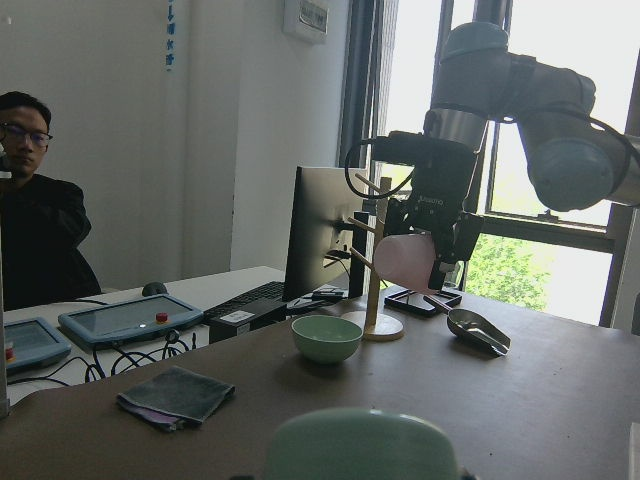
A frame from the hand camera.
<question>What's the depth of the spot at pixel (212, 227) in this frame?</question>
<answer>~264 centimeters</answer>
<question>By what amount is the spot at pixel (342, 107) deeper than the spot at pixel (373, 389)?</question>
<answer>~247 centimeters</answer>
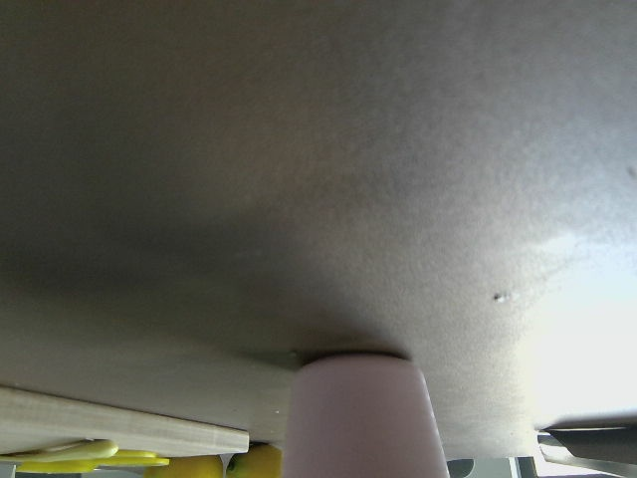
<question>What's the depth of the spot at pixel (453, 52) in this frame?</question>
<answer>~6 centimeters</answer>
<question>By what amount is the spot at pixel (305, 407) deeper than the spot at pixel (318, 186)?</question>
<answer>~9 centimeters</answer>
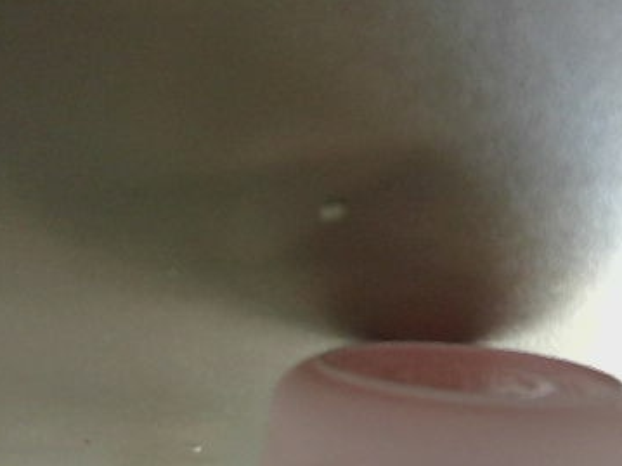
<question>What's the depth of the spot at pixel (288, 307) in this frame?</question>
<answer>~12 centimeters</answer>
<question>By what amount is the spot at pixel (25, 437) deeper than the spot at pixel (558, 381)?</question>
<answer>~10 centimeters</answer>
